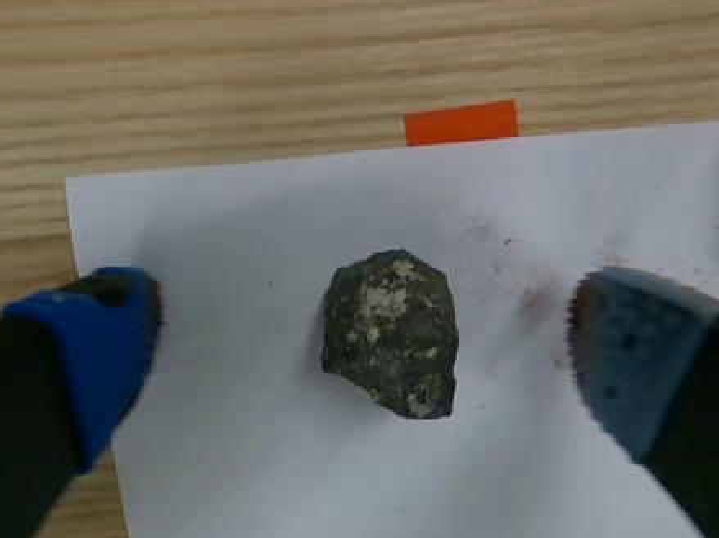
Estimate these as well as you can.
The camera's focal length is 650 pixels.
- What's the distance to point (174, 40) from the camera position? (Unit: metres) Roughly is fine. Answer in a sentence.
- The camera sees point (174, 40) at a depth of 0.11 m.
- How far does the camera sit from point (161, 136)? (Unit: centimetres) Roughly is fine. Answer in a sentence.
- Point (161, 136) lies at roughly 11 cm from the camera.
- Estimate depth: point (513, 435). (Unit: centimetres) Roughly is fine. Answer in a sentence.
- From the lens, point (513, 435) is about 13 cm away.
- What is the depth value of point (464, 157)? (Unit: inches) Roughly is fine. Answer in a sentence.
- In this image, the depth of point (464, 157) is roughly 5 in.
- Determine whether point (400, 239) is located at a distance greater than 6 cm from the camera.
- Yes.
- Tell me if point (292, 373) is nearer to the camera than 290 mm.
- Yes.
